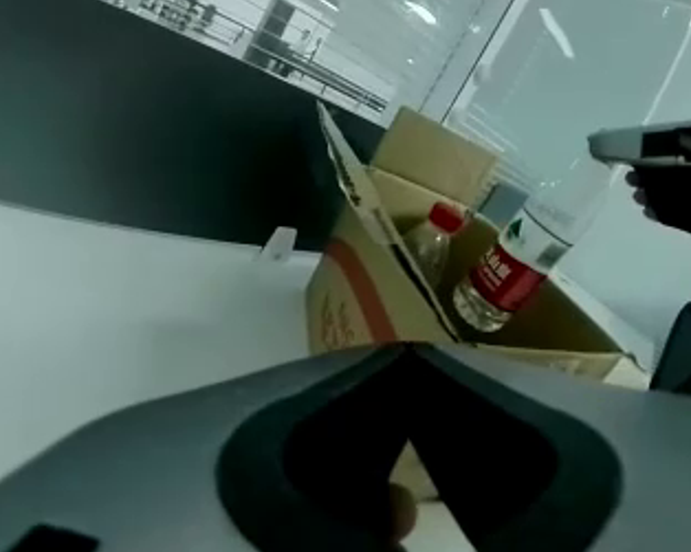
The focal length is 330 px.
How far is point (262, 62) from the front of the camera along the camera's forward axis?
0.38 m

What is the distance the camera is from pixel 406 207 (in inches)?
17.48

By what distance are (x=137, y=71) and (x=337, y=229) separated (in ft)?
0.96

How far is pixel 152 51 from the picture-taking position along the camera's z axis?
0.27 m

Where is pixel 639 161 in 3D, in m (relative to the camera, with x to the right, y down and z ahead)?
(0.222, -0.073, 0.181)

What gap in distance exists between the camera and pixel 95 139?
30.5 centimetres

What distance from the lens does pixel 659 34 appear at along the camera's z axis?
683mm

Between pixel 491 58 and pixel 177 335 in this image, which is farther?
pixel 491 58

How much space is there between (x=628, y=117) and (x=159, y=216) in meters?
1.55

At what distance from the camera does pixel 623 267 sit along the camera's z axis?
122.3 centimetres

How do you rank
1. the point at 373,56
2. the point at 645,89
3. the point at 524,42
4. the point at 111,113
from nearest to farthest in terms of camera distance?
1. the point at 111,113
2. the point at 373,56
3. the point at 524,42
4. the point at 645,89

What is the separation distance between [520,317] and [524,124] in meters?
0.55

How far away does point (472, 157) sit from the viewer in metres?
0.41

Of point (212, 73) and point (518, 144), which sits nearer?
point (212, 73)

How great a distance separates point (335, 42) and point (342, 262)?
0.31 meters

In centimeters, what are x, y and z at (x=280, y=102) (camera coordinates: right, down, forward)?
(-8.5, -20.5, 36.5)

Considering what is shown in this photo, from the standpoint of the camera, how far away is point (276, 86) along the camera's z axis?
0.35 metres

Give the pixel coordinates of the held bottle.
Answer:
(509,273)

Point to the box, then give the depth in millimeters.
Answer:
(359, 295), 301 millimeters
